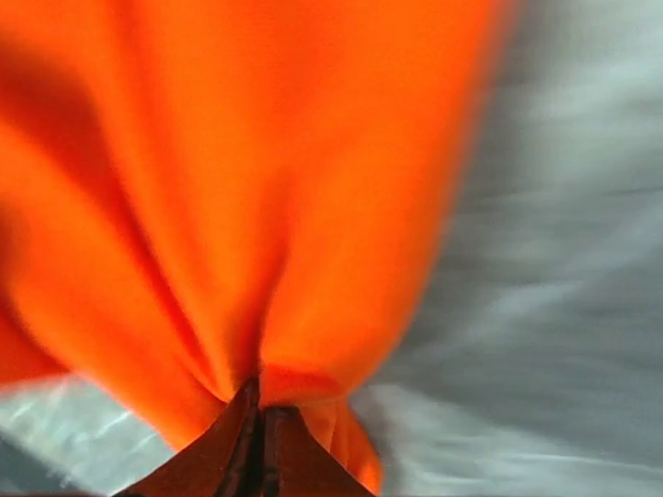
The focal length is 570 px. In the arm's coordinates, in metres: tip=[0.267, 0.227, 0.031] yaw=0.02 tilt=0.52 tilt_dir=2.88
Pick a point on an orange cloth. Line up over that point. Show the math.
Orange cloth: pixel (175, 167)
Where the gripper would land: (290, 363)
Gap right in the image ≈ -0.030 m
Gap up in the image ≈ 0.053 m
Image right, in the arm's axes = (cos(yaw), sin(yaw)) = (cos(0.02), sin(0.02)) = (1.000, 0.020)
Image up, in the arm's axes = (-sin(yaw), cos(yaw)) = (-0.020, 1.000)
Move = gap right × image right + gap up × image up = -0.030 × (1.000, 0.020) + 0.053 × (-0.020, 1.000) = (-0.031, 0.052) m
Target = tip + move = (0.267, 0.227) + (-0.031, 0.052) = (0.236, 0.279) m
Distance to move = √((-0.031)² + 0.052²) = 0.061 m
Lined up before moving (within 0.02 m)? 0.061 ≥ 0.02, so no
